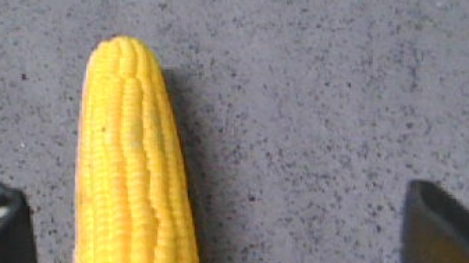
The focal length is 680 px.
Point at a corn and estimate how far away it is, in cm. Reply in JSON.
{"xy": [134, 249], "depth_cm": 25.7}
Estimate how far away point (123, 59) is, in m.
0.34
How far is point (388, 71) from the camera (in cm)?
36.8
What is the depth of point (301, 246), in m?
0.30
